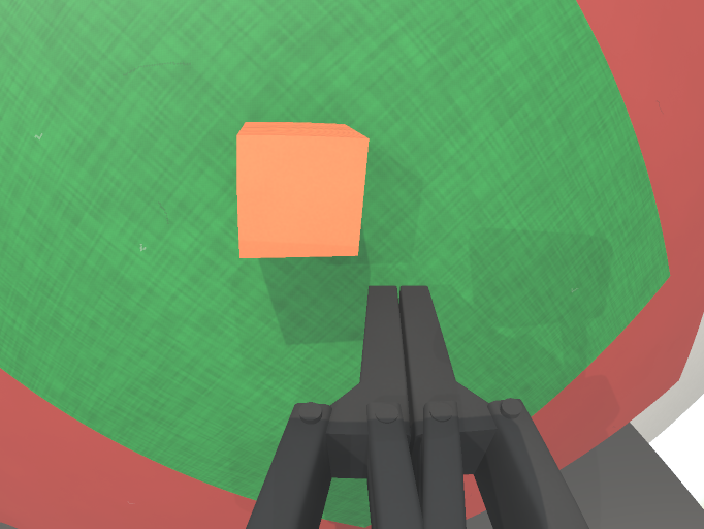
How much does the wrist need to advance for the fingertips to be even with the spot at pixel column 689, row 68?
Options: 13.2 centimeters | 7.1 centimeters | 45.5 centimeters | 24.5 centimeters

7.1 centimeters

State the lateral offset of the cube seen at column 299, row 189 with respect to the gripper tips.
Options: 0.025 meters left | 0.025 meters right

0.025 meters left

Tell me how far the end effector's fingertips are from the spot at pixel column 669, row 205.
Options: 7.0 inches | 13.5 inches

7.0 inches

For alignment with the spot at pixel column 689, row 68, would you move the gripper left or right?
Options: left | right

right

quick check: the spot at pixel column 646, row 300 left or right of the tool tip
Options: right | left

right

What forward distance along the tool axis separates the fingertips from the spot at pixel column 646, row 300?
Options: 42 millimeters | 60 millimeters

60 millimeters

